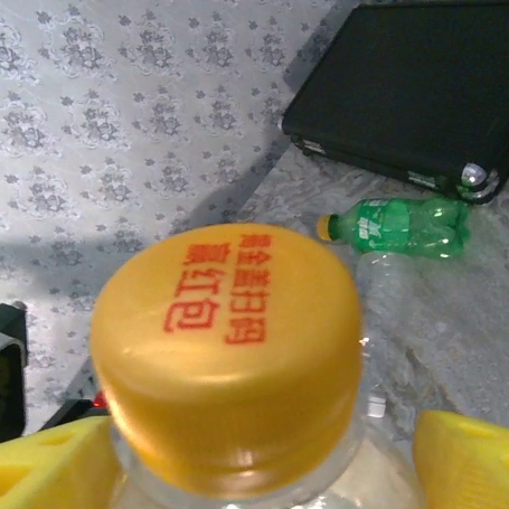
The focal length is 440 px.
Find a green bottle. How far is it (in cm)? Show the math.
Pixel: (402, 224)
Opposite edges: (318, 227), (467, 227)
Apparent span = 467 - 318 = 149 px
Real span: about 15.8 cm
Distance = focal length * real span / apparent span = 440 * 15.8 / 149 = 46.7 cm
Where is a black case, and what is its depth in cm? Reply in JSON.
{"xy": [441, 90], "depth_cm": 44.9}
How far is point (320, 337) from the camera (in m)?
0.06
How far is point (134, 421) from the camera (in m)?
0.06
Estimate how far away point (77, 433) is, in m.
0.08
